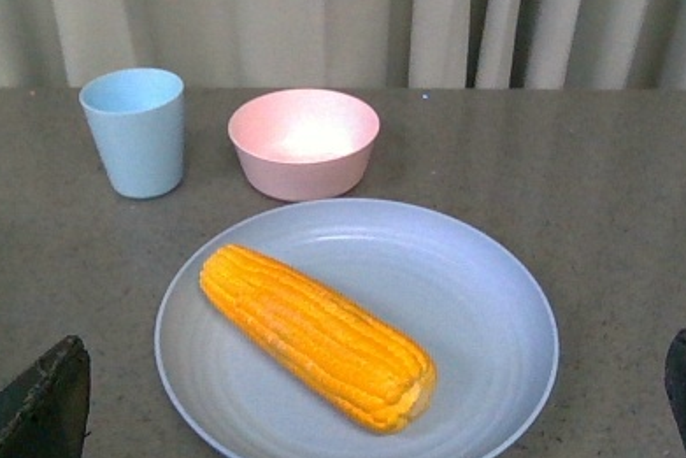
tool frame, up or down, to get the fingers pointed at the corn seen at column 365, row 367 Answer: down
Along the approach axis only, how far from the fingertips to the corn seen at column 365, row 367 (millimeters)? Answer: around 184 mm
